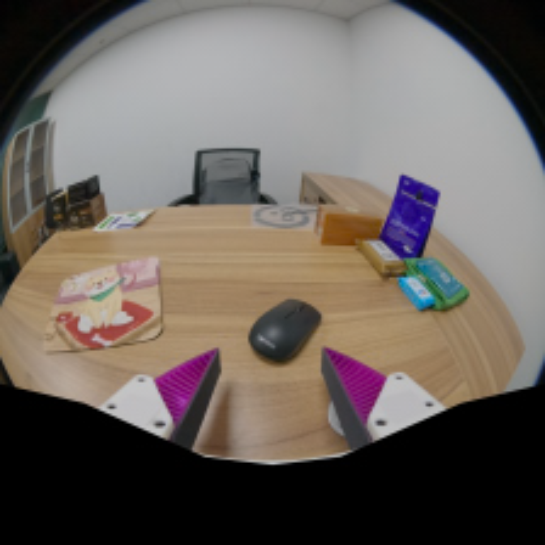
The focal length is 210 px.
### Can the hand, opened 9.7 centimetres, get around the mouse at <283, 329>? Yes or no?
Yes.

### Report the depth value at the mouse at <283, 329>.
23.5 centimetres from the camera.

